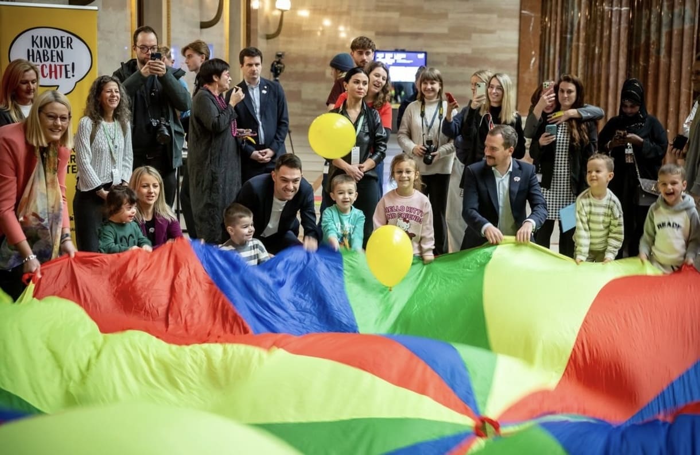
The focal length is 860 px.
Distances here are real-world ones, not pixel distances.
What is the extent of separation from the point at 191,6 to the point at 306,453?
937 centimetres

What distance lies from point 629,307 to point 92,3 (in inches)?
222

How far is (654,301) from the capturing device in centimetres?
399

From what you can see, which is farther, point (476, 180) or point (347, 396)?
point (476, 180)

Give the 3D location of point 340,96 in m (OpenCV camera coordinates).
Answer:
(-0.07, -0.90, 5.91)

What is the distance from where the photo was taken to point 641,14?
8695mm

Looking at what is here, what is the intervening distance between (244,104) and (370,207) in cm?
116

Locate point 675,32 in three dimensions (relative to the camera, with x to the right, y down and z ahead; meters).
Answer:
(3.04, -1.82, 8.03)

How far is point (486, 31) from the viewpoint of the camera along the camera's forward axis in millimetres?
14938

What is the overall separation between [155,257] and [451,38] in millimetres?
11671

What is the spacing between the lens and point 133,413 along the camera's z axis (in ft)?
7.22

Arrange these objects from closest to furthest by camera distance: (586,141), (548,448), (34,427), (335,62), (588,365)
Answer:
1. (34,427)
2. (548,448)
3. (588,365)
4. (586,141)
5. (335,62)

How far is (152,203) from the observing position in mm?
4980

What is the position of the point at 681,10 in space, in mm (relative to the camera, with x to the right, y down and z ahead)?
(3074, -2009, 7961)

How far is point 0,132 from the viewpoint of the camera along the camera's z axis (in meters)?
4.10

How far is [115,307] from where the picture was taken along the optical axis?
13.1 feet

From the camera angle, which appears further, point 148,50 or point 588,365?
point 148,50

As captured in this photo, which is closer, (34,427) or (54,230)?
(34,427)

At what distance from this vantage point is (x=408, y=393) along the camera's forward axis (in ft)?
10.2

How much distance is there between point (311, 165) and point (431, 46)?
4.39 metres

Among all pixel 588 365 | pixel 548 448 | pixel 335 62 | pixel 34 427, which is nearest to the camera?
pixel 34 427

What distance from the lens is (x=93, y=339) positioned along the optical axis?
3525 mm

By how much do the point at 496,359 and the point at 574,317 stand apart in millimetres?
595
